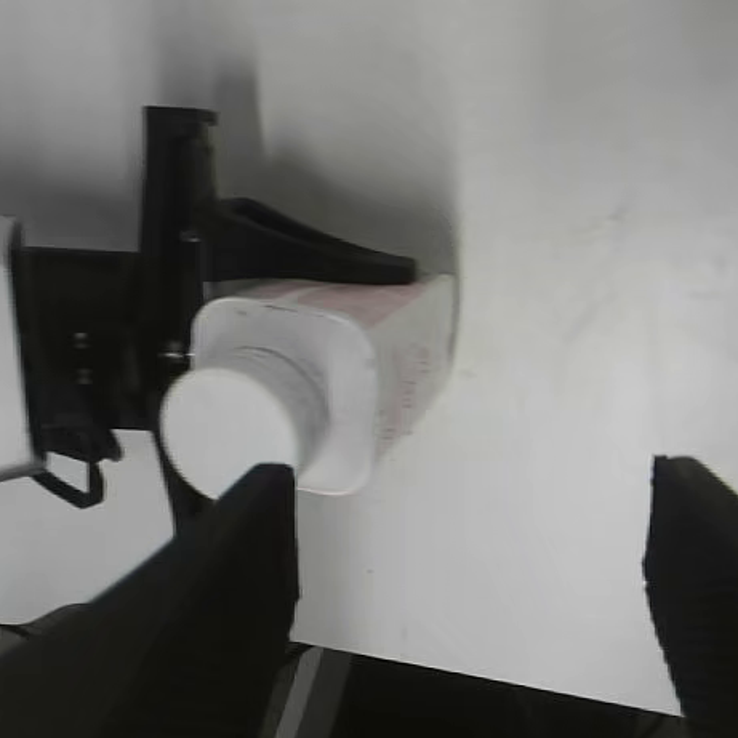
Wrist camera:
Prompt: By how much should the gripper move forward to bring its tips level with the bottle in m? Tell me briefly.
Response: Approximately 0.101 m.

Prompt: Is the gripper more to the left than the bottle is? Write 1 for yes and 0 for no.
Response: 0

